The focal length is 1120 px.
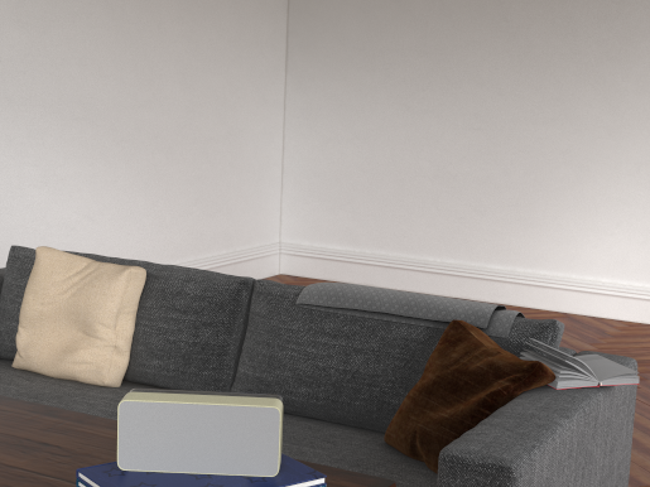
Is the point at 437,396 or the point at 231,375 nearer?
the point at 437,396

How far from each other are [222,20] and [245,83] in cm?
51

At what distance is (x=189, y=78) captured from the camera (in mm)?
7282

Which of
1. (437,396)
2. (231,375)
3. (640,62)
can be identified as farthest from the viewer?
(640,62)

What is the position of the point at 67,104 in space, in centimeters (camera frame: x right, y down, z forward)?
(-143, -77, 629)

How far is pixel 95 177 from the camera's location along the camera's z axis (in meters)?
6.56

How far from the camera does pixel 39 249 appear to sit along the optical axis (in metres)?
4.15

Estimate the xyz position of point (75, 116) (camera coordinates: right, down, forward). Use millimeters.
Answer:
(-1400, -711, 6360)

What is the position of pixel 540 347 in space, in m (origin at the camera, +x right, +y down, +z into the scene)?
(0.65, 0.31, 3.32)

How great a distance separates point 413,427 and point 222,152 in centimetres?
470

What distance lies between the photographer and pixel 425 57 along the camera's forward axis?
25.6 feet

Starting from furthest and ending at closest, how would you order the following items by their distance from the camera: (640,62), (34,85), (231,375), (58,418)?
(640,62) → (34,85) → (231,375) → (58,418)

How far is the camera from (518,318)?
11.4ft

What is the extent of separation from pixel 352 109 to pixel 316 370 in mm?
4645

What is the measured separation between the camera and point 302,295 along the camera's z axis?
378 cm

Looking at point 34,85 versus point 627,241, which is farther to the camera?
point 627,241

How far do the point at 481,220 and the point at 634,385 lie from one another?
424cm

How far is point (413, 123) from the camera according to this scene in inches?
311

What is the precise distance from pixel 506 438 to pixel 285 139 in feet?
19.4

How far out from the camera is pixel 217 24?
750 centimetres

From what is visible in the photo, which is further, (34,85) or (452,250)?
(452,250)

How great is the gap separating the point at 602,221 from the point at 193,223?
2.71m

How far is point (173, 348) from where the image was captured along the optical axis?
155 inches
